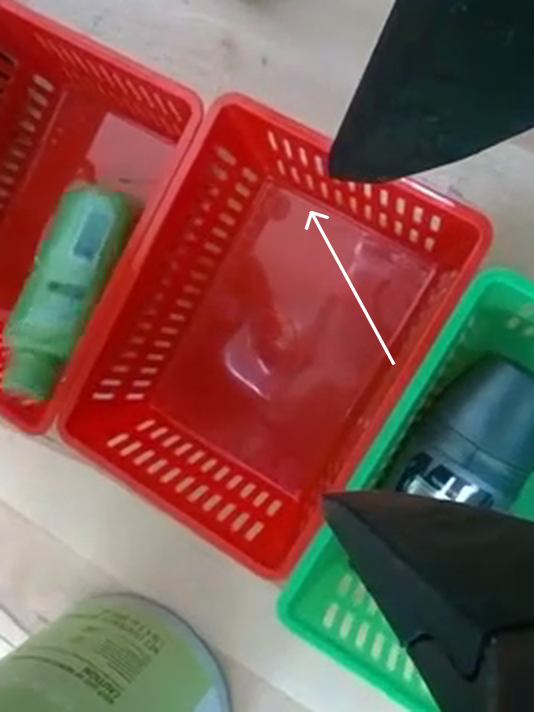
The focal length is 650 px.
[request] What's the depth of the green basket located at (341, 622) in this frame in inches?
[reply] 9.7 in.
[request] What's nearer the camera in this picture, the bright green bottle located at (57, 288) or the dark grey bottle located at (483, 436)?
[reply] The dark grey bottle.
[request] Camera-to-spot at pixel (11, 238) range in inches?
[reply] 13.0 in.
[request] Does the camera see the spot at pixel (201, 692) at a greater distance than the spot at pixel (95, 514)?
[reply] No.
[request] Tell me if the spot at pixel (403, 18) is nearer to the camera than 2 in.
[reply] No.
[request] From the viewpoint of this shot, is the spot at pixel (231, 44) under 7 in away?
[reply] No.
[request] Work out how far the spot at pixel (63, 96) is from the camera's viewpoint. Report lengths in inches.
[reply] 12.6 in.
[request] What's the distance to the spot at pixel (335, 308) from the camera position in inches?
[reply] 11.4 in.
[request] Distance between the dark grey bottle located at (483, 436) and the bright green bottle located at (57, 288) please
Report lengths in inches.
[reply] 7.5 in.
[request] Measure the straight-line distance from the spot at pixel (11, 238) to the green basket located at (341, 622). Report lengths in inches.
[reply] 9.6 in.
